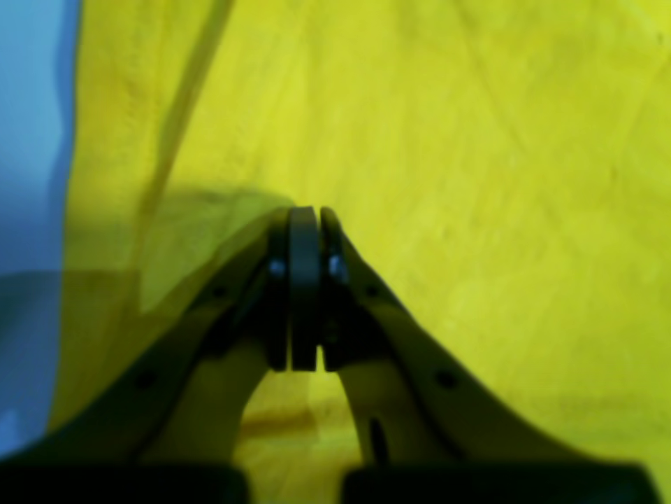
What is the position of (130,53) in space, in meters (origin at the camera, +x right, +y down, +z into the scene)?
(-0.057, -0.055, 0.101)

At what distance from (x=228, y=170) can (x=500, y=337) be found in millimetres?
118

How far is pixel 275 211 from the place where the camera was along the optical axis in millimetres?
122

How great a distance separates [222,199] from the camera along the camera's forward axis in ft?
0.390

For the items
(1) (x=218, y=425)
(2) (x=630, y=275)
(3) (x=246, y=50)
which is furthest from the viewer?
(2) (x=630, y=275)

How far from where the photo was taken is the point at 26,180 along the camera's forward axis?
99 millimetres

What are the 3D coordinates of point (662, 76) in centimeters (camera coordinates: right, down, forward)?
(11.6, -6.3, 14.6)

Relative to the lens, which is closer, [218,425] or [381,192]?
[218,425]

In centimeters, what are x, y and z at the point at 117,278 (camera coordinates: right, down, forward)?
(-6.7, 0.8, 11.0)

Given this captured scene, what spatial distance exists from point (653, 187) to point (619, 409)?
8.9 centimetres

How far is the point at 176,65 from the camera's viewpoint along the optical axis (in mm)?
106

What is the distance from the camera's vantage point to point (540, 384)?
158mm

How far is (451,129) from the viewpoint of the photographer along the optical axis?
132mm

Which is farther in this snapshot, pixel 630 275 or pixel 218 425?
pixel 630 275

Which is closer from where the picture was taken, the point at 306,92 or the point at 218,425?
the point at 218,425

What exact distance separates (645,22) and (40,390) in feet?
0.776

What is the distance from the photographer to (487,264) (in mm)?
144

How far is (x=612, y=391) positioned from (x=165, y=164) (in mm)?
190

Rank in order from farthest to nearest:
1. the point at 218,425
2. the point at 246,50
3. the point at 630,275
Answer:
the point at 630,275
the point at 246,50
the point at 218,425

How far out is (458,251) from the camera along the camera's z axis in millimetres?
141

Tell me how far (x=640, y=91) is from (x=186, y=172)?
160 millimetres

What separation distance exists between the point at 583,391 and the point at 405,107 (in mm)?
133

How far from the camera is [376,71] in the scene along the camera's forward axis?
4.84 inches
